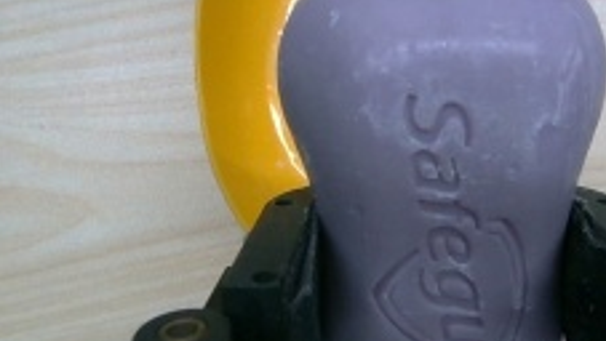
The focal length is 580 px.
How far does the surface at [585, 233] lie from the point of view of this shot in cm?
=> approx. 8.0cm
Which is at less depth: the surface at [359, 249] or the surface at [86, 171]?
=> the surface at [359, 249]
distance camera the surface at [364, 211]
(Unit: cm)
=> approx. 7.8cm
Work out how far the surface at [108, 134] is from the camera's viewpoint. (Unit: cm)
=> approx. 20.6cm
what is distance of the surface at [254, 46] to the camera
(Unit: cm)
=> approx. 15.5cm
